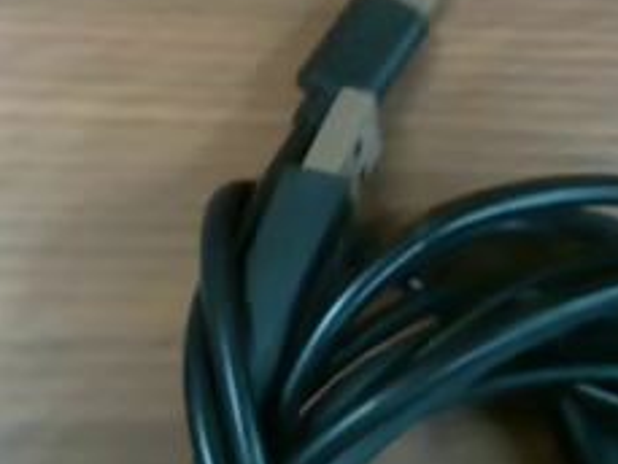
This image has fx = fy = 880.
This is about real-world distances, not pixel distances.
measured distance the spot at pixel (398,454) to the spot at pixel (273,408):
26 mm
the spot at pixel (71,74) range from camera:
113 mm
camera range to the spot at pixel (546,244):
113 mm
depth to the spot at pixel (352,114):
107 mm
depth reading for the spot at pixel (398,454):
115 mm
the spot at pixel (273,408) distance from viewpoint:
96 mm
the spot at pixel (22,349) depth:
110 mm
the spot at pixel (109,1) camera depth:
115 mm
